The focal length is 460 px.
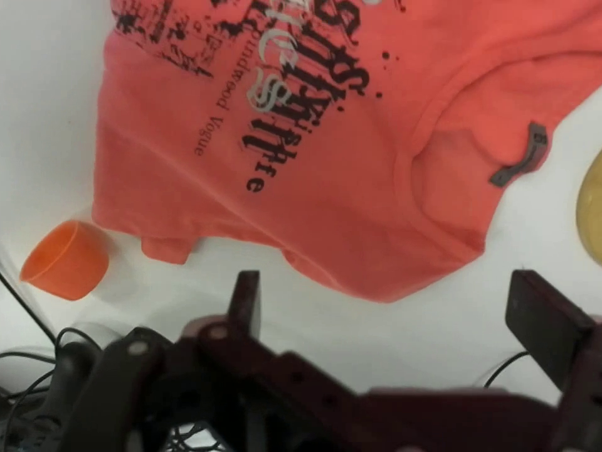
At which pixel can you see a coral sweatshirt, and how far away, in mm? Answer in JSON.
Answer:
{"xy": [329, 163], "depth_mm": 333}

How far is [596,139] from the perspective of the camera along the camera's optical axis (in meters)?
0.34

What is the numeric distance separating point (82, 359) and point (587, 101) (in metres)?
0.46

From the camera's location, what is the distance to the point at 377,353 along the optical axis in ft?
1.48

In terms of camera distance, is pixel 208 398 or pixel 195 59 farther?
pixel 195 59

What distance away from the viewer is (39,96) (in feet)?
1.05

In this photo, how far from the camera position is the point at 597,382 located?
3.55 inches

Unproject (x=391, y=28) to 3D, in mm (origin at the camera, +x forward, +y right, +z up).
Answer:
(290, 57, 124)

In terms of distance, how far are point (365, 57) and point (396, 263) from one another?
16.2 cm

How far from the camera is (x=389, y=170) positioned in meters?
0.34

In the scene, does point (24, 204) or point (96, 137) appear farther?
point (24, 204)

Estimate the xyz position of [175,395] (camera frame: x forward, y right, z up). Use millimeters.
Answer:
(111, -31, -41)

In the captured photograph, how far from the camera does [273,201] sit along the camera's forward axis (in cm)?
33.6

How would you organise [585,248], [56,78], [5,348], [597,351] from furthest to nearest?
[5,348] > [585,248] > [56,78] > [597,351]

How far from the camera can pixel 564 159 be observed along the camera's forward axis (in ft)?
1.16

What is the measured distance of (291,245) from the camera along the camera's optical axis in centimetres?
34.7

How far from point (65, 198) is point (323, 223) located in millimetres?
205

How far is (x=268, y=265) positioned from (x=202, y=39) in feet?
0.63
